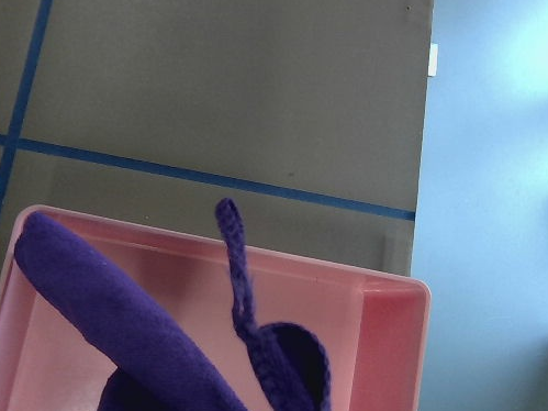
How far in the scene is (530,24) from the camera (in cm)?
165.3

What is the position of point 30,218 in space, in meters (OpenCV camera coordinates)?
(-0.168, 0.009, 0.347)

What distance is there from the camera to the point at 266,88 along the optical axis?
516mm

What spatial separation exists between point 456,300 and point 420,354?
1136mm

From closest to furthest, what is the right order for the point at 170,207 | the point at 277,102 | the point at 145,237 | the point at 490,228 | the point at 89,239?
the point at 145,237 → the point at 89,239 → the point at 170,207 → the point at 277,102 → the point at 490,228

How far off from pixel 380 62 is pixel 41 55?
13.56 inches

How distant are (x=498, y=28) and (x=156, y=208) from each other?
152.1cm

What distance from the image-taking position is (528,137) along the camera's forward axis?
159.9 centimetres

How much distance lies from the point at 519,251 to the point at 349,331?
122.7 centimetres

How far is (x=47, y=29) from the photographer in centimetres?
46.4

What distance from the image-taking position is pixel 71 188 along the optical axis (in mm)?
454

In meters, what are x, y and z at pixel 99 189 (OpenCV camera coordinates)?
(-0.159, -0.015, 0.461)

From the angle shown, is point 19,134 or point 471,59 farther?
point 471,59

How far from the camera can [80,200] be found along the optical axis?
0.455 meters

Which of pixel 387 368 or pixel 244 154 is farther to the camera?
pixel 244 154

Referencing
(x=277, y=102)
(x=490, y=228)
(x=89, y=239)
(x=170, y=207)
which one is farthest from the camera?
(x=490, y=228)

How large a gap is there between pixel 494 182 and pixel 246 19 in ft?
4.094

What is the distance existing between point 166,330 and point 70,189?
21.5cm

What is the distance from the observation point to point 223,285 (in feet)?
1.566

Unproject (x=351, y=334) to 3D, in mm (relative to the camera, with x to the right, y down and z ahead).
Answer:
(77, 128, 507)

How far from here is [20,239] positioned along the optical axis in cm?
33.6

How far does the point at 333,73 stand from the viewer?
53.9 cm

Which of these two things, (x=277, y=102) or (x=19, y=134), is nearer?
(x=19, y=134)
